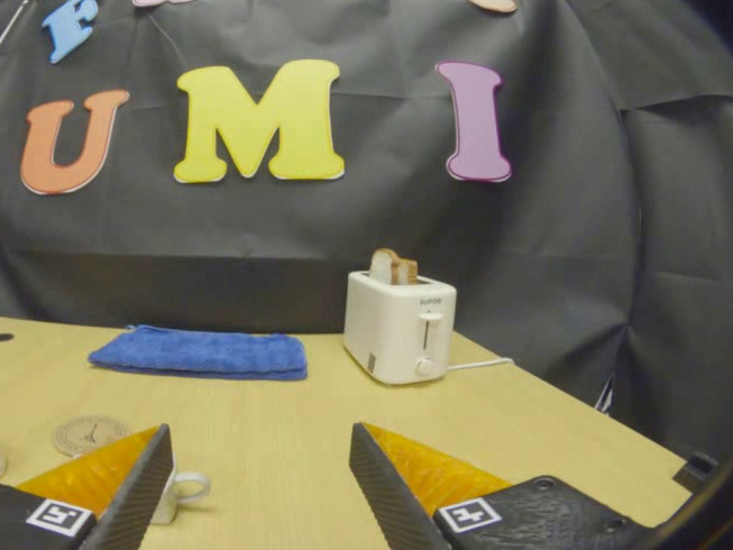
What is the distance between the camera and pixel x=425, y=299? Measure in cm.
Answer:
The depth is 50.8 cm.
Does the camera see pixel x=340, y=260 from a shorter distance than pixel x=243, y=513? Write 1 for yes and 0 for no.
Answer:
0
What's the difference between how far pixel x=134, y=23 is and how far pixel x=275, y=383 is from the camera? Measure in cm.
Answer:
10.5 cm.
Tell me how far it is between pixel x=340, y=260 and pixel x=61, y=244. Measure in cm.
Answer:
65.3 cm
